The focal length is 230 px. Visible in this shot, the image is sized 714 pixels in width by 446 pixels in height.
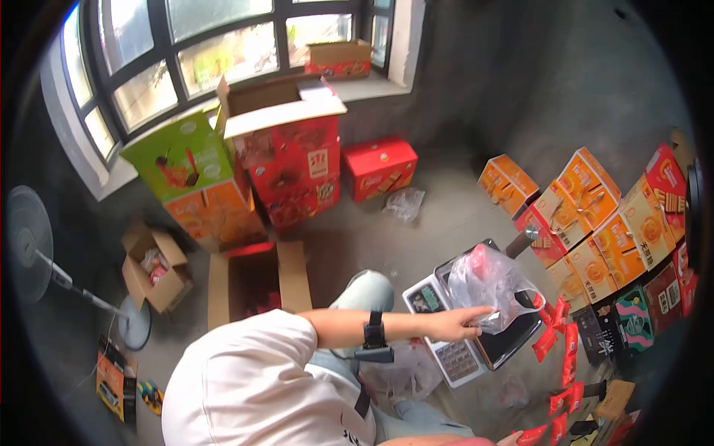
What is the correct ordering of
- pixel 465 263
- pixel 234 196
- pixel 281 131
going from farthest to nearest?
pixel 234 196 > pixel 281 131 > pixel 465 263

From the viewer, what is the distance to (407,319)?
370 millimetres

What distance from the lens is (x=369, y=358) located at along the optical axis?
0.370m

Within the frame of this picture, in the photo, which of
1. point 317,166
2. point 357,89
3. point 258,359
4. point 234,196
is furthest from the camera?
point 357,89

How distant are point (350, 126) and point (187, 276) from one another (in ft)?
4.180

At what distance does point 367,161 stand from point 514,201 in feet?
3.361

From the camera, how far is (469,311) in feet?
1.169

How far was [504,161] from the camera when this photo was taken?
1375 mm

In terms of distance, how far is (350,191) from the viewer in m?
1.428

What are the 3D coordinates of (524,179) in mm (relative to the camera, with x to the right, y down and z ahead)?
(1211, -271, 1299)

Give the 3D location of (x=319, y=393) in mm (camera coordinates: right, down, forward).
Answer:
(-47, 230, 231)

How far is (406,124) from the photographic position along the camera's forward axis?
56.07 inches

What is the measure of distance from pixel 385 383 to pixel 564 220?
135.7 centimetres

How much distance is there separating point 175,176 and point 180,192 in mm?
96

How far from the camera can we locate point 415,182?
1.555 metres

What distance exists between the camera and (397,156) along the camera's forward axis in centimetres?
133.6

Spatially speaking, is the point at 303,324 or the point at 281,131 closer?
the point at 303,324

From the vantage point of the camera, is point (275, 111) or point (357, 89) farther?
point (357, 89)

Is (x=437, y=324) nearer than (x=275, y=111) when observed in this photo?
Yes

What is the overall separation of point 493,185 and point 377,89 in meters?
1.039

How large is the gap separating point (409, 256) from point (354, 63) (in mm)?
1284

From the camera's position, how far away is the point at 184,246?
1.035 metres

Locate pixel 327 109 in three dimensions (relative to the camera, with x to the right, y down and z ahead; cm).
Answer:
(-9.6, -36.6, 70.9)
